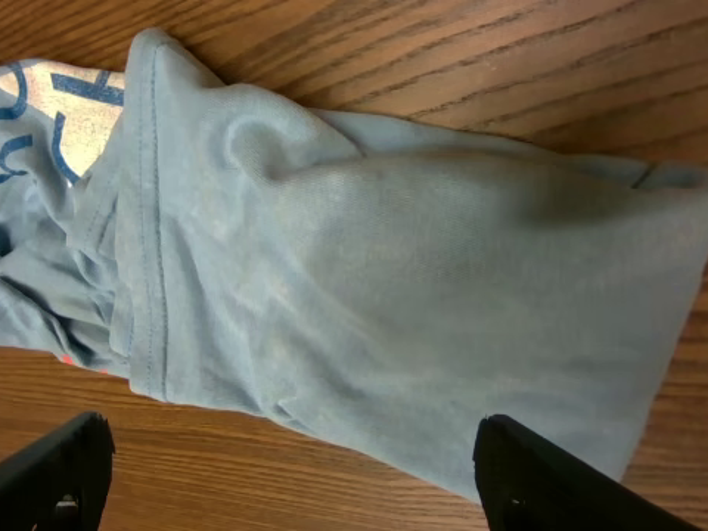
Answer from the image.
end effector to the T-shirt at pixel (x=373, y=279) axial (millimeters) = 90
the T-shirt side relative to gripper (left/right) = right
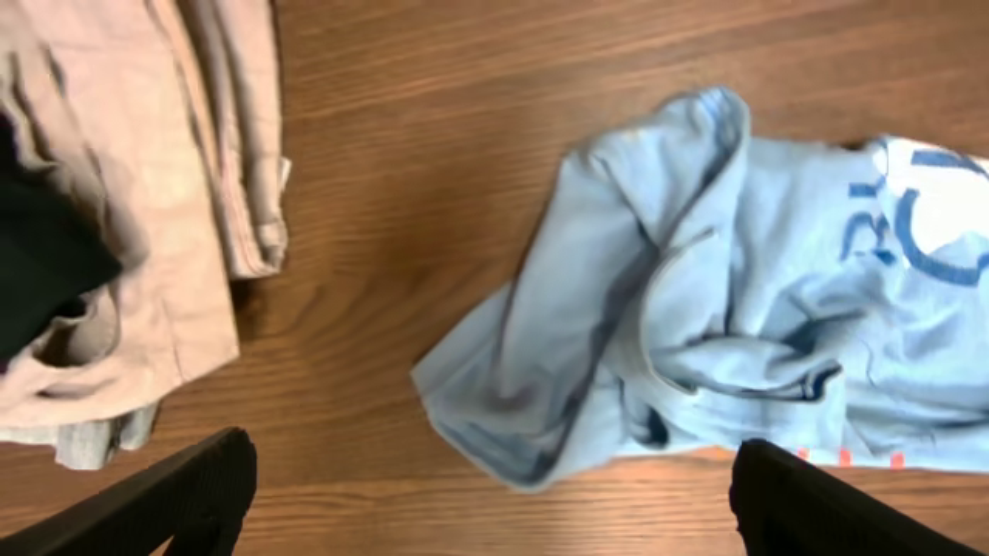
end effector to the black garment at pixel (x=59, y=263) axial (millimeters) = 109
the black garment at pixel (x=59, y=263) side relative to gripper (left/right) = left
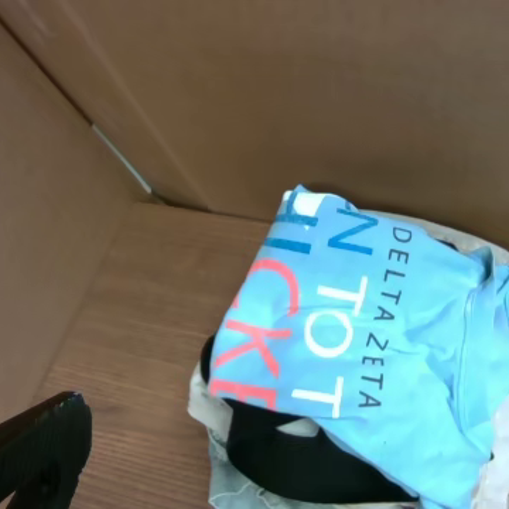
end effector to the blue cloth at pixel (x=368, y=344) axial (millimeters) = 194
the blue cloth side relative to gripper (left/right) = right
